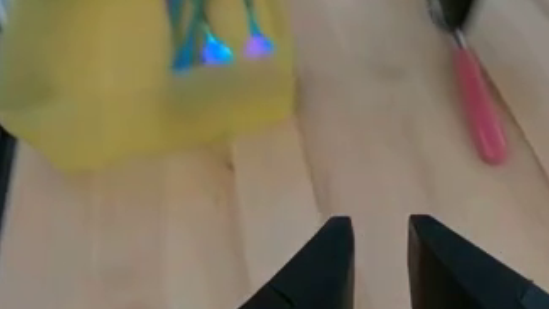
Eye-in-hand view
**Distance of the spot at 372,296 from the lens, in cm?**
About 29.1 cm from the camera.

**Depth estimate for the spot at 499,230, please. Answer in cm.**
I'd estimate 29.9 cm.

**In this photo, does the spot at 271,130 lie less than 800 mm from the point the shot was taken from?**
Yep

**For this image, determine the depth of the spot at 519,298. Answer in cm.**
About 6.9 cm from the camera.

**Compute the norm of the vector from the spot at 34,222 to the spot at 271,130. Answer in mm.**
That's roughly 161 mm.

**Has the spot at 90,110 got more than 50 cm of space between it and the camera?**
Nope

